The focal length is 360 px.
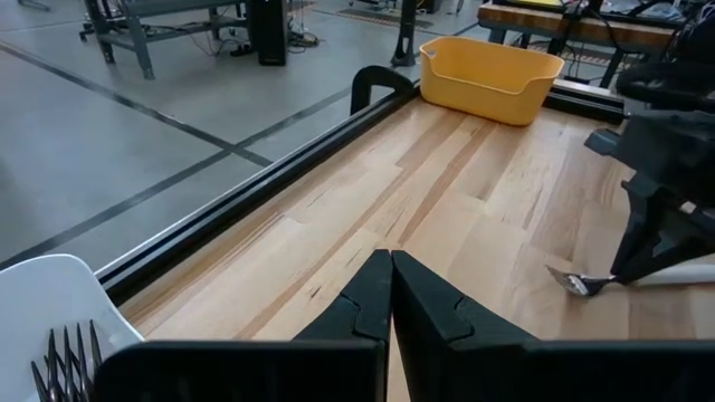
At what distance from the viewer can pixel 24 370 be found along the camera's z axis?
0.19 m

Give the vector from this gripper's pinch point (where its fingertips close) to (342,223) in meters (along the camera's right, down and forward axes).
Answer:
(-0.027, -0.001, 0.233)

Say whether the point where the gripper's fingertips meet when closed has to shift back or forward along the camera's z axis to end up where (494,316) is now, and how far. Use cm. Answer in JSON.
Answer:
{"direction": "back", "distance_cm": 4.4}

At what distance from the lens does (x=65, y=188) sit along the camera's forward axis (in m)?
1.80

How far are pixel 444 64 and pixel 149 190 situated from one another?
1.70 meters

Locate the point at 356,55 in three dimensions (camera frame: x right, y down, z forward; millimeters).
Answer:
(-31, -1584, 3837)

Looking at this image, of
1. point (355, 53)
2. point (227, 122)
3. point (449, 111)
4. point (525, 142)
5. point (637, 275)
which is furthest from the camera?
point (355, 53)

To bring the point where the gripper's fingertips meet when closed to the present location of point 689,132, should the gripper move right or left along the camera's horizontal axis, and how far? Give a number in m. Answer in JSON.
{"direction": "right", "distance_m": 0.180}

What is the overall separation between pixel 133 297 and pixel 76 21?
534.5cm

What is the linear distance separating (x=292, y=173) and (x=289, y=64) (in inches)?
135.48

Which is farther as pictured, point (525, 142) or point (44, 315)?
point (525, 142)

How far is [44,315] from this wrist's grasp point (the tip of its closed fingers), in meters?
0.20

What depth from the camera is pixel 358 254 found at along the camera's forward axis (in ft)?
1.02

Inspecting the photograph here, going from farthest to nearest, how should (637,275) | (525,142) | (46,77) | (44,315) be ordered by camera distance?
(46,77) > (525,142) > (637,275) > (44,315)

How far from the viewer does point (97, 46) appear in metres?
3.55

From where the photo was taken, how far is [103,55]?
3.30 m

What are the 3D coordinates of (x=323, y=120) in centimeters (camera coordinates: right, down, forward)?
(-25.8, -59.6, 256.1)

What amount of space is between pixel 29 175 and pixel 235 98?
136.6cm

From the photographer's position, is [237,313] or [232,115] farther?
[232,115]

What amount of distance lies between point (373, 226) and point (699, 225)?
9.37 inches

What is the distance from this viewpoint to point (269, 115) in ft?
8.48

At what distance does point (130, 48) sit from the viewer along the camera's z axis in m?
2.94

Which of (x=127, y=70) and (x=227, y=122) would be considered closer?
(x=227, y=122)

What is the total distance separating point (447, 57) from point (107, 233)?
159.8cm

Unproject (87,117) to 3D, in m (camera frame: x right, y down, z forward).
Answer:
(-1.830, -0.582, 2.408)

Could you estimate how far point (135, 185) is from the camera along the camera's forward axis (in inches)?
72.69

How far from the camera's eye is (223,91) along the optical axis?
2.89m
